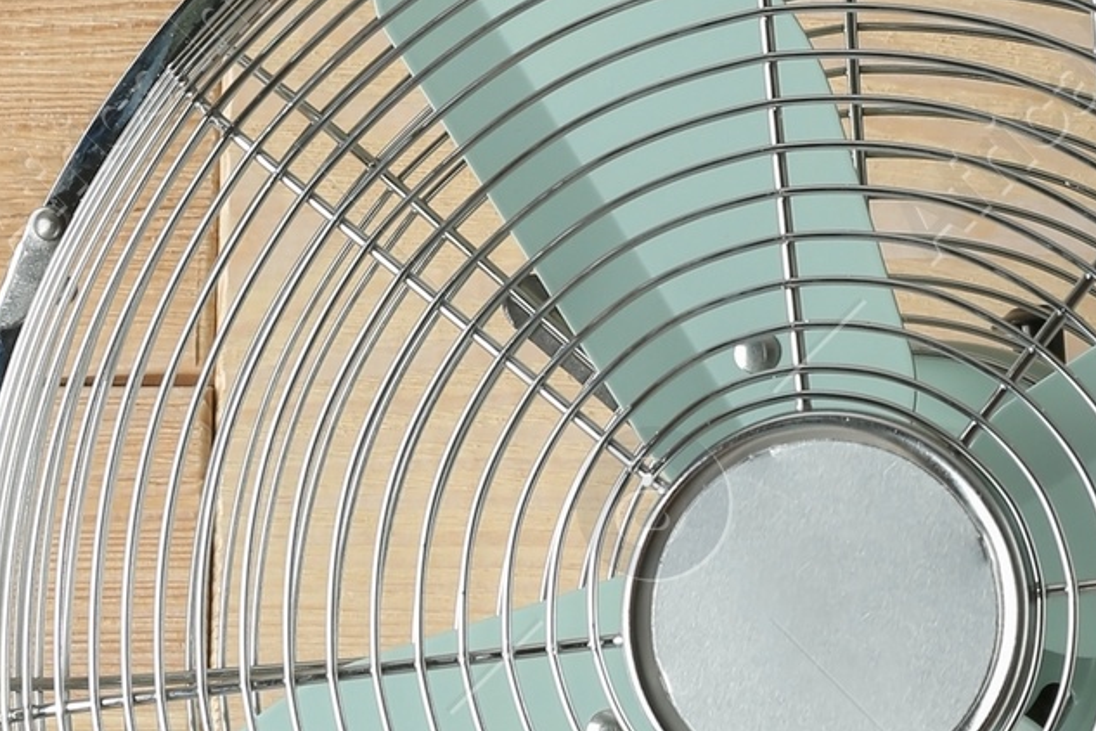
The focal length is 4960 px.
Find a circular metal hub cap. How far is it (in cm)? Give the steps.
Pixel: (826, 614)
Opposite edges: (672, 730), (979, 492)
Apparent size = √((979 − 672)² + (730 − 492)²) = 388 px
True size ≈ 6.8 cm
Depth = focal length × true size / apparent size = 4960 × 6.8 / 388 = 86.9 cm
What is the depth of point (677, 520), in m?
0.870
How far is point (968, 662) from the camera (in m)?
0.868
